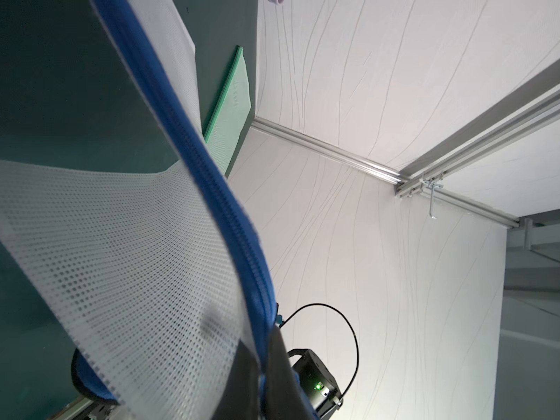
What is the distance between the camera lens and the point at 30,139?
14.6 cm

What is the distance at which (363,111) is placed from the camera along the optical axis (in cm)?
64.8

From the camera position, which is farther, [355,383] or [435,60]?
[355,383]

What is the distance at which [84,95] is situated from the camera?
0.172 m

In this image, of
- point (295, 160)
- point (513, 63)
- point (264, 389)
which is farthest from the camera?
point (295, 160)

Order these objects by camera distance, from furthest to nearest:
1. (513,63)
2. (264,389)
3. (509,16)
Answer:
(513,63)
(509,16)
(264,389)

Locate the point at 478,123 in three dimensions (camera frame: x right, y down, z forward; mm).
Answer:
(452, -186, 566)

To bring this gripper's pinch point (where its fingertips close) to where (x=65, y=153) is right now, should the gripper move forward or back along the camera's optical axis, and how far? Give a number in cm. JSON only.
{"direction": "forward", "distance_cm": 7.8}

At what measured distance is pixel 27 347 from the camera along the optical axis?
0.677ft

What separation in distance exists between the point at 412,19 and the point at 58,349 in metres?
0.689

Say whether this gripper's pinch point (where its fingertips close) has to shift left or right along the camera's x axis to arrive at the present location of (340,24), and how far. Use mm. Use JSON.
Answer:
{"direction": "right", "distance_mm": 124}

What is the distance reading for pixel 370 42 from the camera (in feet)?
1.580

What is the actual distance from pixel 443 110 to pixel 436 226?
1.235 ft

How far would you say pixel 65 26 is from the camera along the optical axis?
0.142m

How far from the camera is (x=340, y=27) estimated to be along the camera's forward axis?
470mm

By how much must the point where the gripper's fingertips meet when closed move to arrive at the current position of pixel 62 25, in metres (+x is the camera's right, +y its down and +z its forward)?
(-0.134, -0.161, 0.045)

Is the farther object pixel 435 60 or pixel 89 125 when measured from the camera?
pixel 435 60

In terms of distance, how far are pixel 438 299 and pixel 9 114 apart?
3.066ft

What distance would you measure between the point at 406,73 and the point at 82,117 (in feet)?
1.923

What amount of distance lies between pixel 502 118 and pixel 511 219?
1.470 ft

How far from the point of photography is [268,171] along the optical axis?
2.607ft

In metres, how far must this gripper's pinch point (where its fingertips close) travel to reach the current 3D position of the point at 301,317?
0.650

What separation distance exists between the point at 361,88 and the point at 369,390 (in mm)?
743

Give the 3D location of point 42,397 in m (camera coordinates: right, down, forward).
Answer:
(-0.269, 0.198, 0.250)

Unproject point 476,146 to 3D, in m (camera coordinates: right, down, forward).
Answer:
(0.460, -0.140, 0.582)

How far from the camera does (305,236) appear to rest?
75.2 centimetres

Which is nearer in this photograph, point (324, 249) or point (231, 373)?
point (231, 373)
